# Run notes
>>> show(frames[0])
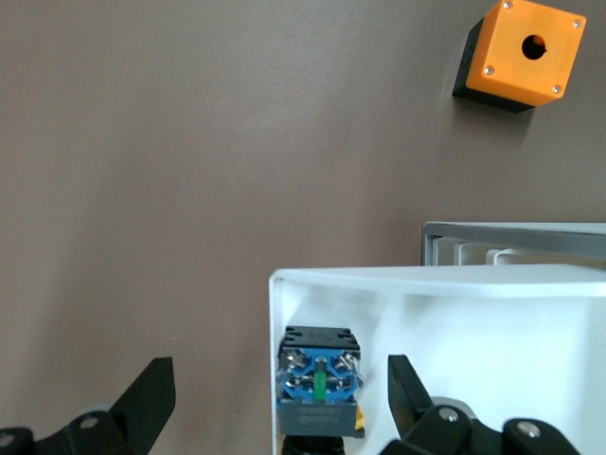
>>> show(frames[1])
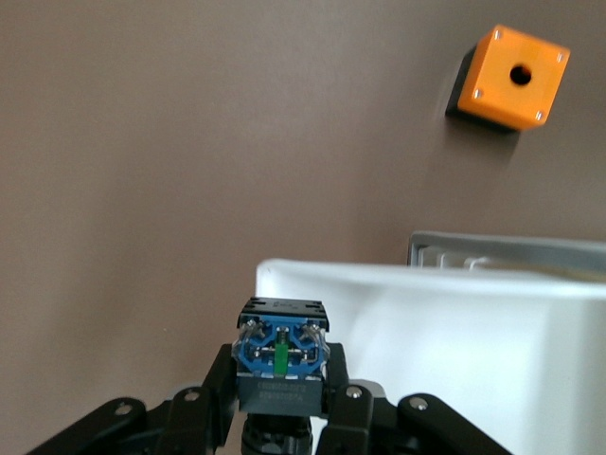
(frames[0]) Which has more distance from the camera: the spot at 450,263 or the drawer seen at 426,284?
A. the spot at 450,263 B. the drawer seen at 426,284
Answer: A.
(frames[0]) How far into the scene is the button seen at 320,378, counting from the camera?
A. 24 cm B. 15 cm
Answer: B.
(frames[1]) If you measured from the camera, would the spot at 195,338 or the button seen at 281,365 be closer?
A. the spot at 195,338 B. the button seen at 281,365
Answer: B.
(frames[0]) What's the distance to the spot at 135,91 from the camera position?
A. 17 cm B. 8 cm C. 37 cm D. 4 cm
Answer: C.
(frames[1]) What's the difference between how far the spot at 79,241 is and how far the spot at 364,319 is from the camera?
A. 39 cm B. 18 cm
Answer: B.
